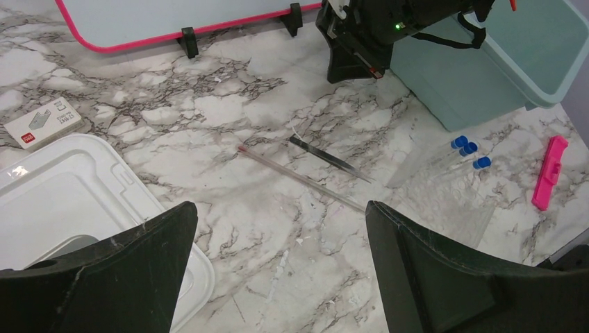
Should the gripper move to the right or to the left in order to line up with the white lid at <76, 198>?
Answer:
Left.
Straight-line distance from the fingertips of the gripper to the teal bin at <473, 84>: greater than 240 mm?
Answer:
Yes.
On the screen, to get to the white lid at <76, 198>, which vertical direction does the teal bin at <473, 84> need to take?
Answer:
Down.
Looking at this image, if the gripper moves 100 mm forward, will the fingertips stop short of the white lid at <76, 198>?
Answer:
No.
